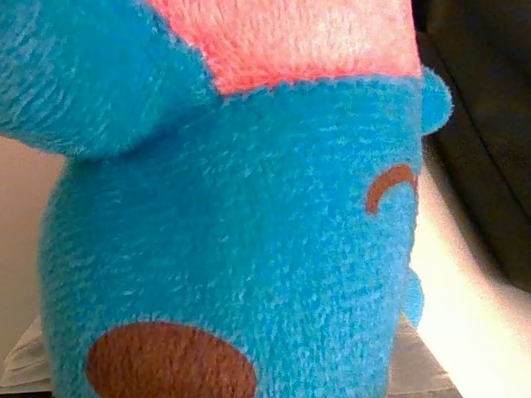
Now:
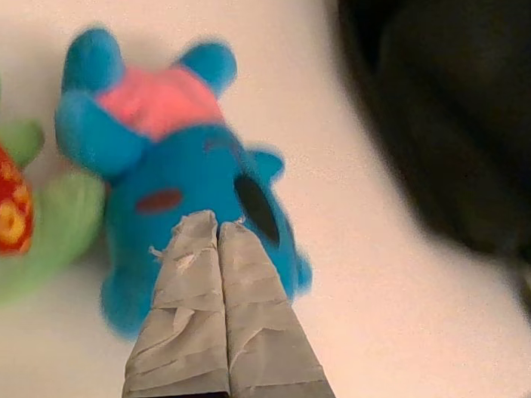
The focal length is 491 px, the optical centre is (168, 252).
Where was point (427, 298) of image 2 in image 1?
[501, 364]
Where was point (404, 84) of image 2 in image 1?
[480, 53]
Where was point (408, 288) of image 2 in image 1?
[475, 343]
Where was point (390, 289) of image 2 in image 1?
[451, 341]
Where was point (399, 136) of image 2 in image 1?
[465, 124]
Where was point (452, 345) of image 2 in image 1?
out of view
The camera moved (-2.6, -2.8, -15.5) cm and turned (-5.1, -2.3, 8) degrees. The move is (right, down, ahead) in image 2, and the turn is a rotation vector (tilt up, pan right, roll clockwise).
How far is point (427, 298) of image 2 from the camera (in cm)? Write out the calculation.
Same point in image 1: (501, 364)
Lens distortion: small
Corrected for the turn = (501, 364) rotated by (5.1, 2.3, -8) degrees = (536, 272)
Shift in x = 536 − 427 = 109 px
Pixels from centre = 536 − 168 = 368 px
Depth = (focal length × move right − pixels from centre × move ahead) / shift = (491 × (-2.6) − 368 × (-15.5)) / 109 = (-1276.6 − (-5704)) / 109 = 4427.4 / 109 = 40.6 cm
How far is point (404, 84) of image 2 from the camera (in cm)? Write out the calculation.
Same point in image 1: (480, 53)
Lens distortion: small
Corrected for the turn = (480, 53) rotated by (5.1, 2.3, -8) degrees = (487, -53)
Shift in y = -53 − 84 = -137 px
Pixels from centre = -53 − 252 = -305 px
Depth = (focal length × move down − pixels from centre × move ahead) / shift = (491 × (-2.8) − (-305) × (-15.5)) / (-137) = (-1374.8 − 4727.5) / (-137) = -6102.3 / (-137) = 44.5 cm
